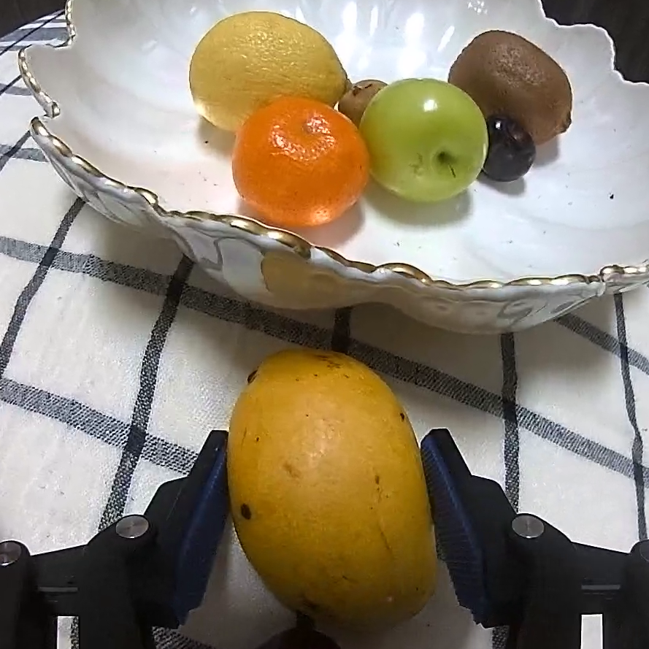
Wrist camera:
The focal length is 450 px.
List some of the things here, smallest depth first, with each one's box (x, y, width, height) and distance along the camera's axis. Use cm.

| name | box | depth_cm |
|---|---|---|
| yellow lemon | [227, 350, 210, 278] | 8.9 |
| yellow lemon | [189, 11, 158, 121] | 13.8 |
| green apple | [359, 79, 129, 123] | 14.0 |
| brown kiwi | [448, 30, 124, 114] | 16.6 |
| dark purple fruit | [482, 115, 54, 67] | 16.8 |
| small brown fruit | [337, 80, 49, 45] | 16.9 |

